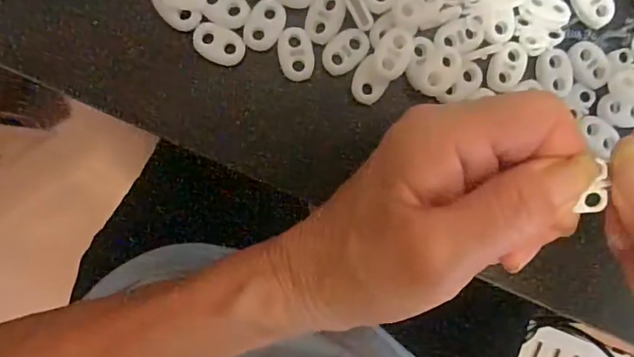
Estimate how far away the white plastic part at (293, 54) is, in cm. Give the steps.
Edges: (291, 26), (301, 81)
Actual span ≈ 2.4 cm
Span in pixels = sqrt((301 - 291)^2 + (81 - 26)^2) = 56 px
Focal length ≈ 500 px
Distance = focal length * actual span / span in pixels = 500 * 2.4 / 56 = 21.4 cm
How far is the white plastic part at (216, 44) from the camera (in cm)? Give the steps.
Edges: (192, 34), (245, 55)
Actual span ≈ 2.4 cm
Span in pixels = sqrt((245 - 192)^2 + (55 - 34)^2) = 57 px
Distance = focal length * actual span / span in pixels = 500 * 2.4 / 57 = 21.1 cm
